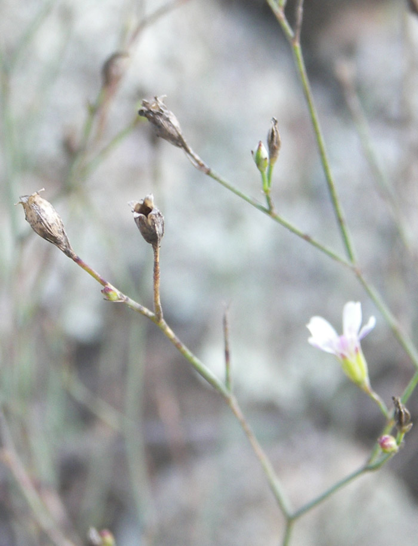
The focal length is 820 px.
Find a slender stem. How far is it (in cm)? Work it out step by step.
Location: (322, 151)
Endpoints: (294, 40), (353, 262)
Size in pixels = sqrt((353 - 294)^2 + (262 - 40)^2) = 230 px
Actual size ≈ 1.5 cm
Depth = focal length * actual size / size in pixels = 820 * 1.5 / 230 = 5.3 cm
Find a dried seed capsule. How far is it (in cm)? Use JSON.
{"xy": [46, 221], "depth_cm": 4.8}
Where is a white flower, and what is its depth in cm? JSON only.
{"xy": [345, 342], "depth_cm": 5.5}
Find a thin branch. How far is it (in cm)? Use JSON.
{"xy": [227, 348], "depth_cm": 5.4}
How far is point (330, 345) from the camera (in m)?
0.06
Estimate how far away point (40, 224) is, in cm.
4.8
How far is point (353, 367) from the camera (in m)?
0.06
